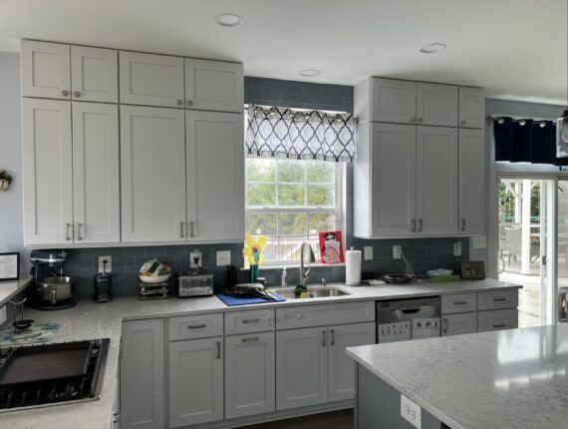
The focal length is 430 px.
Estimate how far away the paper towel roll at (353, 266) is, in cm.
361.9
